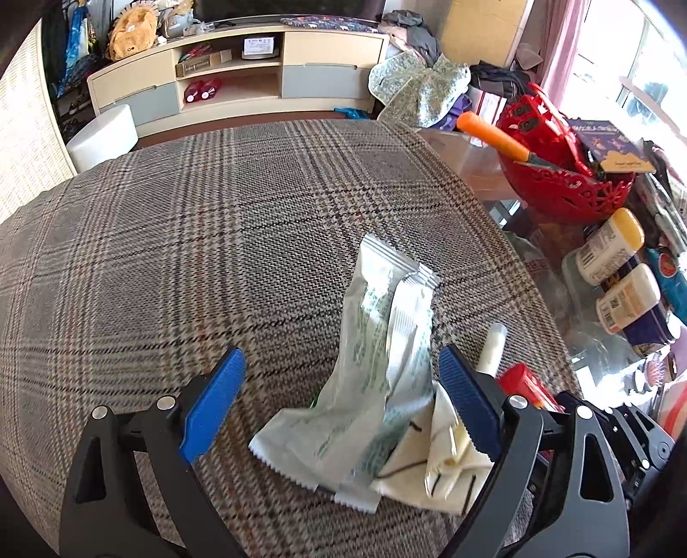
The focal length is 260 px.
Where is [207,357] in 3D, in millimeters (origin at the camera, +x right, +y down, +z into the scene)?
(-77, 45, 130)

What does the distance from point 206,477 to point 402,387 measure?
0.369 feet

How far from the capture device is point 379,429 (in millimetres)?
96

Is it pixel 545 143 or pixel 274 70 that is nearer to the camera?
pixel 545 143

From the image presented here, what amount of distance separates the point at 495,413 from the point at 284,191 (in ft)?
0.681

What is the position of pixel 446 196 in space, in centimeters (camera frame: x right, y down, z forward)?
(10.1, -7.9, 23.9)

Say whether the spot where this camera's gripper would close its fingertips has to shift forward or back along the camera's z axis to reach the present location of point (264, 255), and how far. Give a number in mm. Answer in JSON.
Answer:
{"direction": "forward", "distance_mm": 42}

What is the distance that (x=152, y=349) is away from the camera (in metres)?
0.125

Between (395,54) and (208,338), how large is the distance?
4.917 ft

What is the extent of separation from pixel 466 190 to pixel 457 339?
0.538 ft

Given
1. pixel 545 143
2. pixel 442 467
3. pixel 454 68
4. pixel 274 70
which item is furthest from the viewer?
pixel 274 70

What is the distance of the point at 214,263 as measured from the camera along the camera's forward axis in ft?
0.535

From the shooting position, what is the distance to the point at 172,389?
115 mm

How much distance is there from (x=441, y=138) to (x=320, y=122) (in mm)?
178

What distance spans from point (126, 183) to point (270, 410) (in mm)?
265

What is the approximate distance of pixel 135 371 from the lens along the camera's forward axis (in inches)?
4.50

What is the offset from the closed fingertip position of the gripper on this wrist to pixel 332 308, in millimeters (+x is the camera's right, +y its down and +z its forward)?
(-7, -16, 28)

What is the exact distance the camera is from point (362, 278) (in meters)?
0.115

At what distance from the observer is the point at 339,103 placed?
1124mm

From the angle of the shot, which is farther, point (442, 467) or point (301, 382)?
point (301, 382)

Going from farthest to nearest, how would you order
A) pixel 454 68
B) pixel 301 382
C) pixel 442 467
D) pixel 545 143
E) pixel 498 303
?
pixel 454 68
pixel 545 143
pixel 498 303
pixel 301 382
pixel 442 467

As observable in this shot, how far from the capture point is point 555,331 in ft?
0.550

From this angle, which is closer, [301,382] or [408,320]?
[408,320]

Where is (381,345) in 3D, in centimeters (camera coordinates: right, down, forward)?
(1.5, 2.8, 10.4)

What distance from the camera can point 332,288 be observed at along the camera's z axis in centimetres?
16.6

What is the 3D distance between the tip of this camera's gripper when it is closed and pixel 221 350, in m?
0.070

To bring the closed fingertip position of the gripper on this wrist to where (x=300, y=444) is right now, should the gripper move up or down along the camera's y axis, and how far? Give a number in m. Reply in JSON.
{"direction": "down", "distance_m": 0.041}
